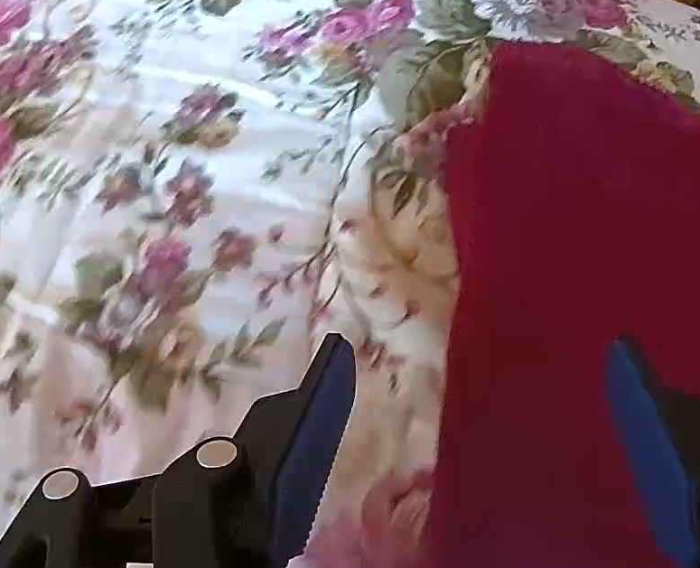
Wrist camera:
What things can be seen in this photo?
A flower-patterned fabric, a piece of dark red cloth, and the two blue-padded jaws of a black gripper are in view.
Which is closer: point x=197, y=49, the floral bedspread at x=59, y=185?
The floral bedspread at x=59, y=185
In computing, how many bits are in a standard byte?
Eight bits
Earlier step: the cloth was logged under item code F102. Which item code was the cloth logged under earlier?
The cloth was logged under item code F102.
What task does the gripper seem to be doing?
Probably picking up or folding a cloth
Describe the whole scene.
A black gripper with blue-lined jaws is held open over a soft surface covered in a floral print. A plain deep red cloth lies across the right side. The print shows pink and purple flowers with green leaves on a pale background.
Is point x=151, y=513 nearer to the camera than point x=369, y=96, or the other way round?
Point x=151, y=513
